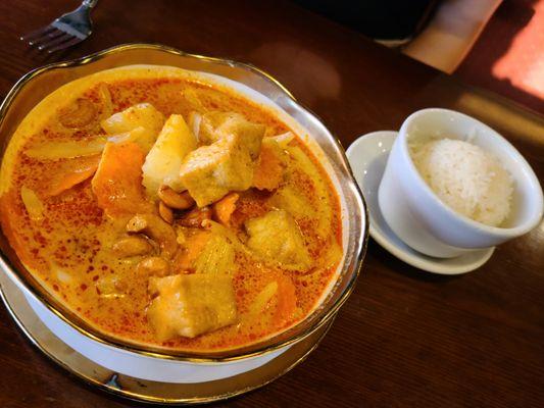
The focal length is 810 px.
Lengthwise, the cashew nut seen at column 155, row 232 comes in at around 3 centimeters.
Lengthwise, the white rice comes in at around 7 centimeters.
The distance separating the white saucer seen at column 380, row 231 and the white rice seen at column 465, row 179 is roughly 6 centimeters.
